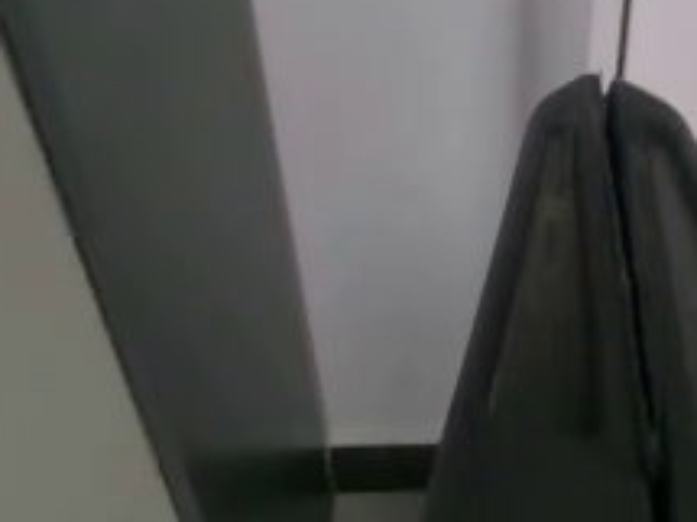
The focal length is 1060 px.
Depth comparison between the point at (225, 371) and the point at (137, 393): which is farther?
point at (225, 371)
How distant is the point at (354, 128) from the point at (95, 235) (m)? Digits only.
0.284
What distance is the point at (160, 17) from the camera at (m)? Digits only.
0.371
What distance separates the point at (222, 11) from the point at (160, 17) (m)? Digits only.
0.091
For this image, determine the depth of the point at (95, 235). Measure in m. Digits only.
0.312
Depth to the point at (354, 128), please. Measure in m. Digits only.
0.578
is the camera less than 0.5 m away from the point at (465, 225)
No
